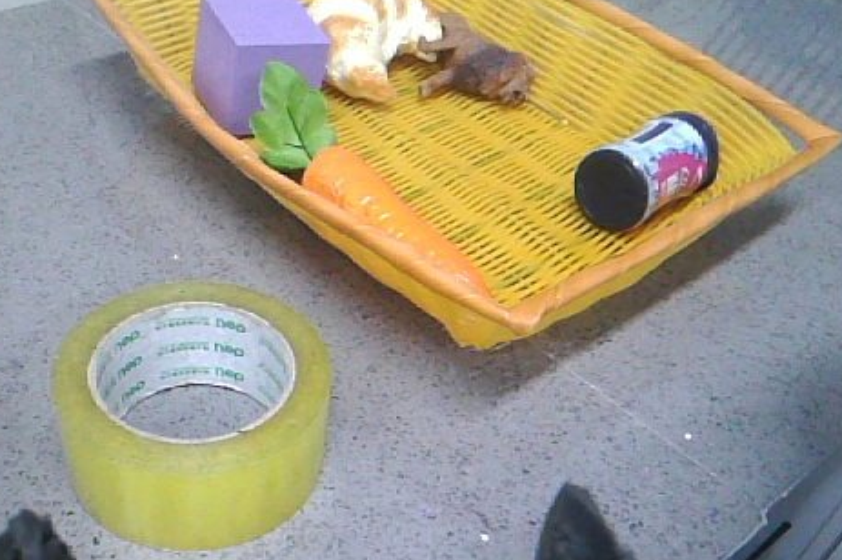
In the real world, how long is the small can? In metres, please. close to 0.087 metres
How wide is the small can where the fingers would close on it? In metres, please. Close to 0.042 metres.
